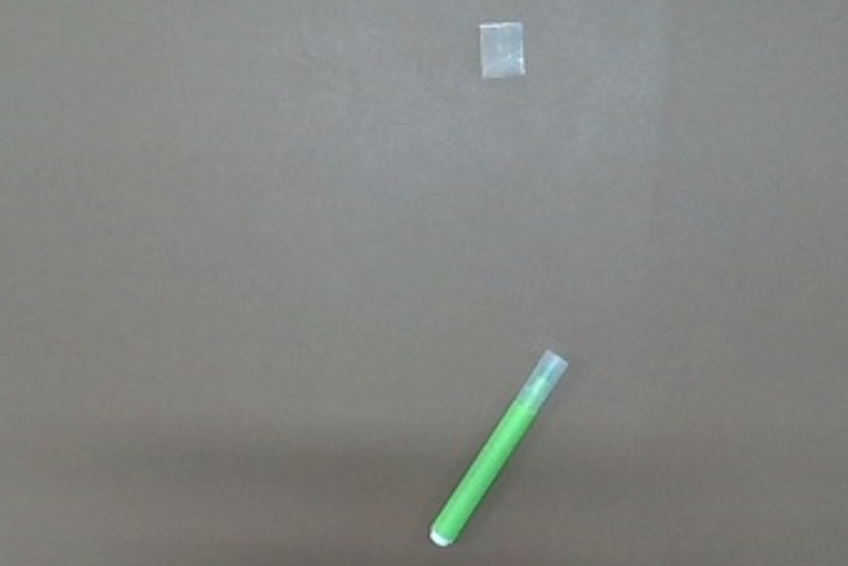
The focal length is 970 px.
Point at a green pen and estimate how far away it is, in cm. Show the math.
Pixel: (471, 492)
Opposite edges: (436, 544), (559, 355)
Size in pixels = √((559 - 436)² + (544 - 355)²) = 225 px
True size ≈ 13.2 cm
Distance from the camera = focal length × true size / size in pixels = 970 × 13.2 / 225 = 56.9 cm
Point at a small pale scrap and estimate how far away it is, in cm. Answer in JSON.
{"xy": [499, 36], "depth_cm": 54.6}
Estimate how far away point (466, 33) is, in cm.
54.7
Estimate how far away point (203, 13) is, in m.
0.56
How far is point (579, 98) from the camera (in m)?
0.55
